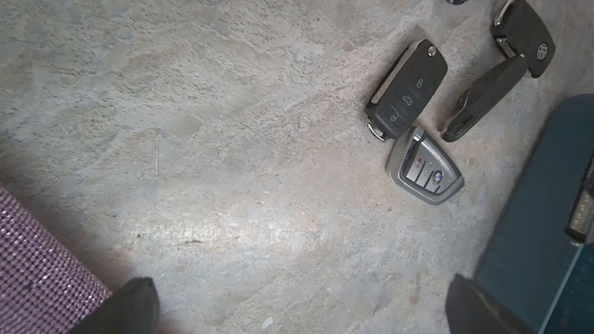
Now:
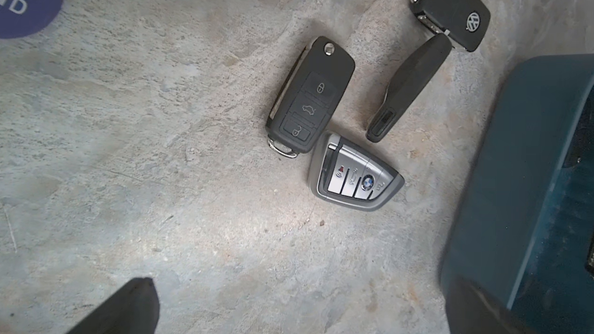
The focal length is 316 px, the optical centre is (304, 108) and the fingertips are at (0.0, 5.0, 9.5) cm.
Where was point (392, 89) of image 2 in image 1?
[474, 96]
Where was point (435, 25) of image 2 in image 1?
[510, 48]
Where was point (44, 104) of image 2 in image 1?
[206, 53]
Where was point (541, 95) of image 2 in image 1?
[591, 126]
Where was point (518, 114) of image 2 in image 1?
[567, 140]
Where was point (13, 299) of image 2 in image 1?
[143, 222]
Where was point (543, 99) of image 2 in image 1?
[593, 129]
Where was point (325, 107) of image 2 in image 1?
[421, 100]
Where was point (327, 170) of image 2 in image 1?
[408, 159]
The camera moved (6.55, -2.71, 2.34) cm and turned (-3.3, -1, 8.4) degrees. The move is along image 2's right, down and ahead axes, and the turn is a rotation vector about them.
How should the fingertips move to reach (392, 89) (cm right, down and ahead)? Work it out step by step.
In image 1: (474, 96)
Lens distortion: small
Corrected for the turn = (474, 96) rotated by (3.3, 1, -8.4) degrees = (477, 52)
Disparity in x = 477 - 392 = 85 px
Pixels from centre = 477 - 304 = 173 px
Depth = (focal length * move right - pixels from centre * move ahead) / disparity = (316 * 6.55 - 173 * 2.34) / 85 = (2069.8 - 404.82) / 85 = 1664.98 / 85 = 19.6 cm
Right of the camera = (x - centre x) * depth / focal length = (392 - 304) * 19.6 / 316 = 5.5 cm
Down from the camera = (y - centre y) * depth / focal length = (89 - 108) * 19.6 / 316 = -1.2 cm
From the fingertips = (right, down, depth) - fingertips = (5.5, -1.2, 19.6) - (0.0, 5.0, 9.5) = (5.5, -6.2, 10.1) cm
Between the fingers? no
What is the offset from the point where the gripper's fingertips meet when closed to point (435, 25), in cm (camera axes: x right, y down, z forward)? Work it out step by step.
In image 1: (510, 48)
Lens distortion: small
Corrected for the turn = (510, 48) rotated by (3.3, 1, -8.4) degrees = (509, -3)
Disparity in x = 509 - 435 = 74 px
Pixels from centre = 509 - 304 = 205 px
Depth = (focal length * move right - pixels from centre * move ahead) / disparity = (316 * 6.55 - 205 * 2.34) / 74 = (2069.8 - 479.7) / 74 = 1590.1 / 74 = 21.5 cm
Right of the camera ~ 8.9 cm
Down from the camera ~ -5.3 cm
From the fingertips = (right, down, depth) - fingertips = (8.9, -5.3, 21.5) - (0.0, 5.0, 9.5) = (8.9, -10.3, 12.0) cm
Between the fingers? no
